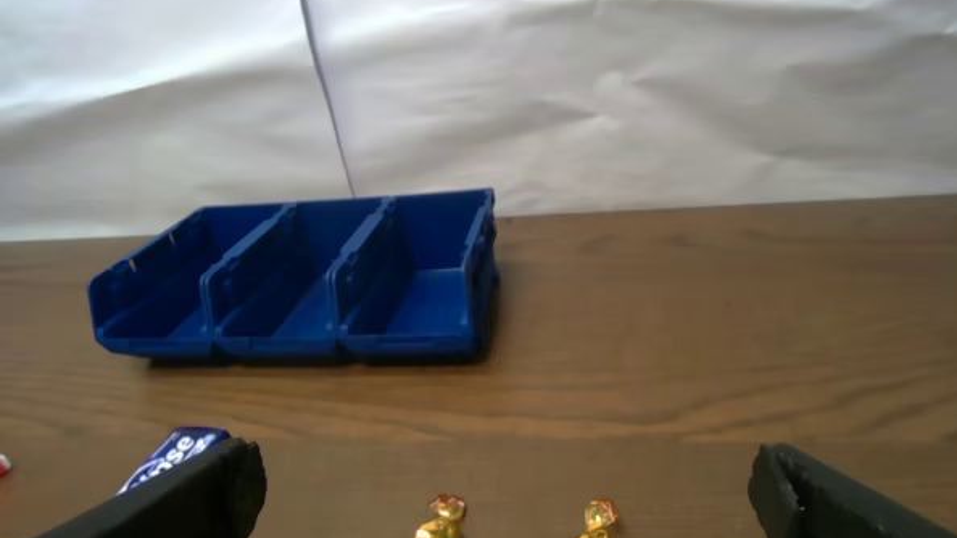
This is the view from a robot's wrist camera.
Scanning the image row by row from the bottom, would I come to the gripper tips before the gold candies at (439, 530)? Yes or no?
no
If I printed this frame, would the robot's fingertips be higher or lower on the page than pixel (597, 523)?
higher
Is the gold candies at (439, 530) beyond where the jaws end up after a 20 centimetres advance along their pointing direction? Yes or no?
no
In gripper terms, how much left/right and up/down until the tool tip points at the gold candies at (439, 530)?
left 3.9 centimetres and down 16.0 centimetres
